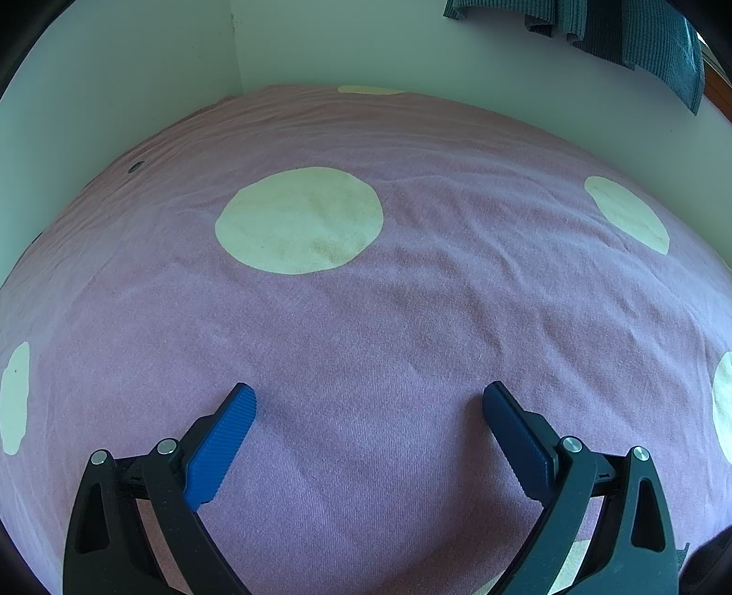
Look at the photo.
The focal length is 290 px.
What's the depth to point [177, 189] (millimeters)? The depth is 253mm.
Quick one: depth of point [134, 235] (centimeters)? Roughly 21.5cm from the viewpoint.
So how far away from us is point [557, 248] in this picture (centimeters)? Estimated at 15.4cm.
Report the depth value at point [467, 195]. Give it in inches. I'd estimate 7.5in.
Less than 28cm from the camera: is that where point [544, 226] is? yes
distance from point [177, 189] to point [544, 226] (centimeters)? Roughly 34.8cm in a straight line.
